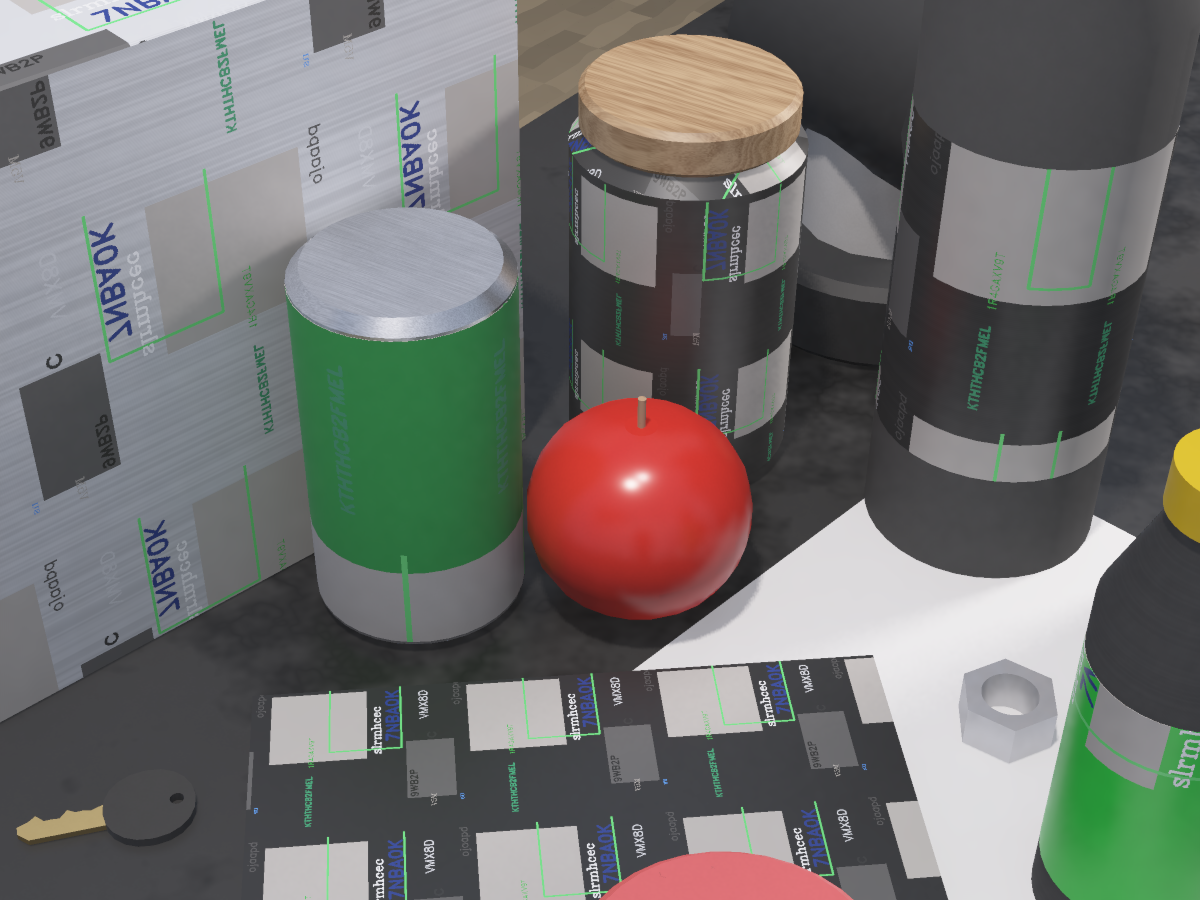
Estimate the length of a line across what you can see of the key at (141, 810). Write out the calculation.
Physical span ≈ 4.0 cm
Opposite edges: (50, 840), (194, 793)
Apparent span = √((194 − 50)² + (840 − 793)²) = 151 px
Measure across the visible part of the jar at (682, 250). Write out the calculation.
Physical span ≈ 7.4 cm
Opposite edges: (569, 241), (798, 261)
Apparent span = √((798 − 569)² + (261 − 241)²) = 230 px
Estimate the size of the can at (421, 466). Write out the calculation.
Physical span ≈ 13.2 cm
Opposite edges: (393, 208), (441, 641)
Apparent span = √((441 − 393)² + (641 − 208)²) = 436 px
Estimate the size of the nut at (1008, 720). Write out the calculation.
Physical span ≈ 3.1 cm
Opposite edges: (1002, 660), (1013, 761)
Apparent span = √((1013 − 1002)² + (761 − 660)²) = 102 px
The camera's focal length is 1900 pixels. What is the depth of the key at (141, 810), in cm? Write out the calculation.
Depth = focal length × physical span / apparent span = 1900 × 4.0 / 151 = 50.3 cm
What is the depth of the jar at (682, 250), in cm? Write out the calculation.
Depth = focal length × physical span / apparent span = 1900 × 7.4 / 230 = 61.1 cm
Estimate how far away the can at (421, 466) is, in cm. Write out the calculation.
Depth = focal length × physical span / apparent span = 1900 × 13.2 / 436 = 57.5 cm
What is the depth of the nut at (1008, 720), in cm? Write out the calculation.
Depth = focal length × physical span / apparent span = 1900 × 3.1 / 102 = 57.7 cm
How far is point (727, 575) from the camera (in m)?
0.58
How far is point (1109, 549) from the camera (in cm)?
62.4
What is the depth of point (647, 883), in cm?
35.5
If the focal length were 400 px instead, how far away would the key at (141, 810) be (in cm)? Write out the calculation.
Depth = focal length × physical span / apparent span = 400 × 4.0 / 151 = 10.6 cm
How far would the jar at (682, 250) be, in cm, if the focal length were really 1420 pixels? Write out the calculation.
Depth = focal length × physical span / apparent span = 1420 × 7.4 / 230 = 45.7 cm
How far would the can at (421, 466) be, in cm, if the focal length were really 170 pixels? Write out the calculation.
Depth = focal length × physical span / apparent span = 170 × 13.2 / 436 = 5.1 cm
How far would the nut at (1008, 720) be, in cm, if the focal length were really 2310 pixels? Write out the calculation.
Depth = focal length × physical span / apparent span = 2310 × 3.1 / 102 = 70.2 cm
